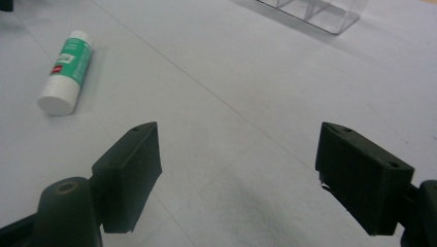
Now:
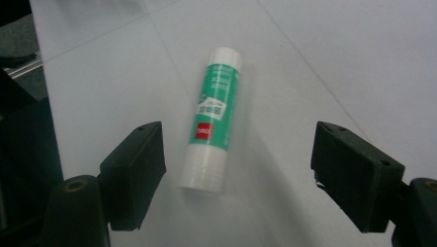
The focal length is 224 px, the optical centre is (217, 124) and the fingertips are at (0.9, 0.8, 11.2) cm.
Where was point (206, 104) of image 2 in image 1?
[60, 57]
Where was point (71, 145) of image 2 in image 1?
out of view
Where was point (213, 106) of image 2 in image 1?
[64, 57]
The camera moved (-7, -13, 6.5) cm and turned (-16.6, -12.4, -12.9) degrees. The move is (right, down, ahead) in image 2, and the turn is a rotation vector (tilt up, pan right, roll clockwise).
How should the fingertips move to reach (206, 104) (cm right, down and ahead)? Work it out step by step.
Match in image 1: (60, 57)
Lens distortion: small
Corrected for the turn = (60, 57) rotated by (16.6, 12.4, 12.9) degrees = (132, -40)
Parallax in y = -40 - 104 = -144 px
Pixels from centre = -40 - 124 = -164 px
Depth = (focal length · move down - pixels from centre · move ahead) / parallax = (224 · (-13) - (-164) · 6.5) / (-144) = (-2912 - (-1066)) / (-144) = -1846 / (-144) = 12.8 cm
Right of the camera = (x - centre x) · depth / focal length = (206 - 217) · 12.8 / 224 = -0.6 cm
Down from the camera = (y - centre y) · depth / focal length = (104 - 124) · 12.8 / 224 = -1.1 cm
Offset = (right, down, depth) - fingertips = (-0.6, -1.1, 12.8) - (0.9, 0.8, 11.2) = (-1.5, -1.9, 1.6) cm
Between the fingers? no
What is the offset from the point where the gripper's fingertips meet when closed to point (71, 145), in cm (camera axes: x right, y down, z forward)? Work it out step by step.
Match in image 1: out of view, so can't triangulate
Depth ≈ 17.0 cm
Right of the camera = (x - centre x) · depth / focal length = (71 - 217) · 17.0 / 224 = -11.1 cm
Down from the camera = (y - centre y) · depth / focal length = (145 - 124) · 17.0 / 224 = 1.6 cm
Offset = (right, down, depth) - fingertips = (-11.1, 1.6, 17.0) - (0.9, 0.8, 11.2) = (-12.0, 0.8, 5.8) cm
Between the fingers? no
